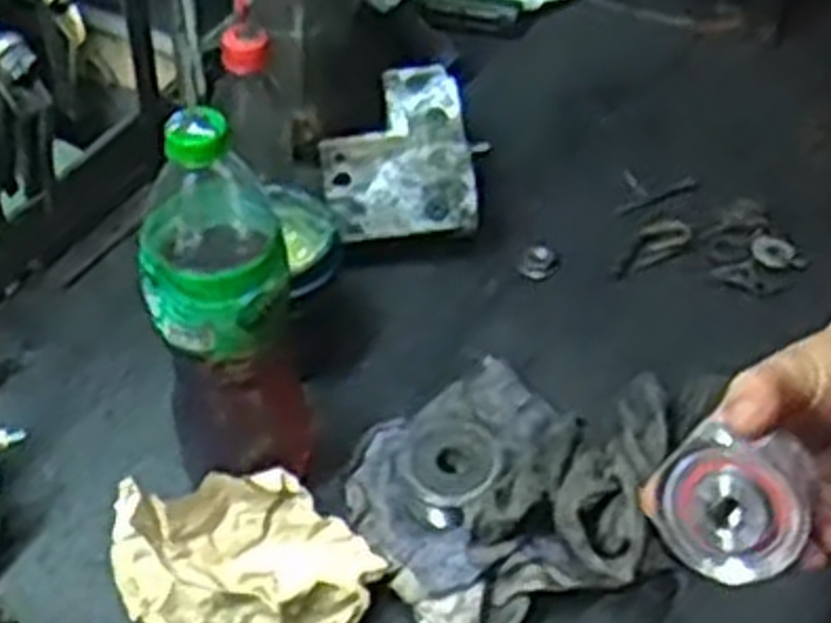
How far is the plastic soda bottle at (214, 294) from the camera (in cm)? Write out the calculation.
Edges: (188, 106), (243, 474)
Real size ≈ 20.6 cm
Apparent size = √((243 - 188)² + (474 - 106)²) = 372 px
Focal length ≈ 1350 px
Distance from the camera = focal length · real size / apparent size = 1350 · 20.6 / 372 = 74.8 cm
